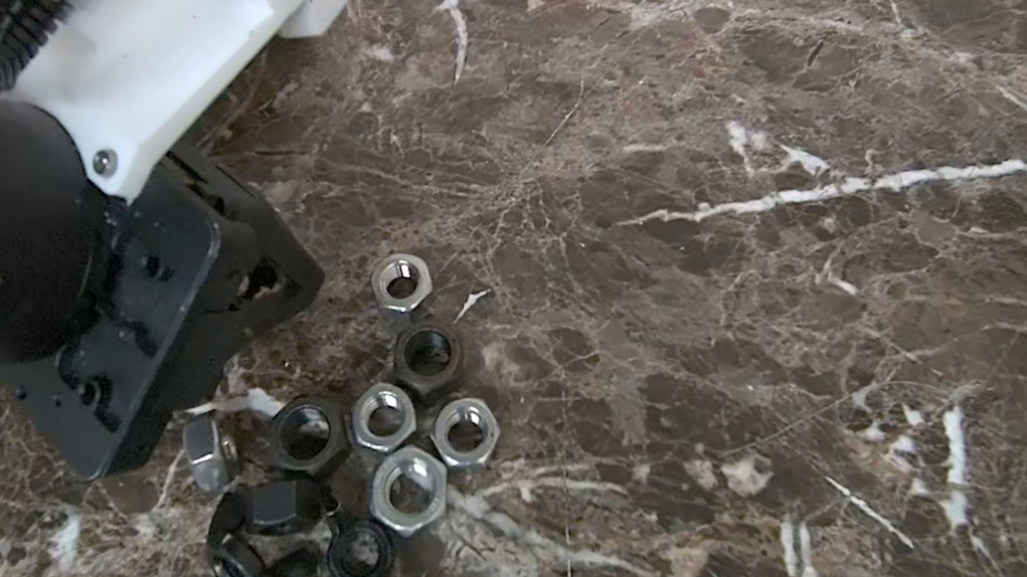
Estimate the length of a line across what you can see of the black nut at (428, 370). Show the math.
Actual span ≈ 2.7 cm
Opposite edges: (428, 324), (428, 404)
Span in the image = 404 − 324 = 80 px
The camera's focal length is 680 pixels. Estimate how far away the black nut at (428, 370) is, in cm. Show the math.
Depth = focal length × actual span ÷ span in the image = 680 × 2.7 ÷ 80 = 23.0 cm
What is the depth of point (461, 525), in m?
0.221
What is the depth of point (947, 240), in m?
0.267
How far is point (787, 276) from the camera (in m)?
0.260
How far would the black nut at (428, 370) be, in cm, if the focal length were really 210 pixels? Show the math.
Depth = focal length × actual span ÷ span in the image = 210 × 2.7 ÷ 80 = 7.1 cm
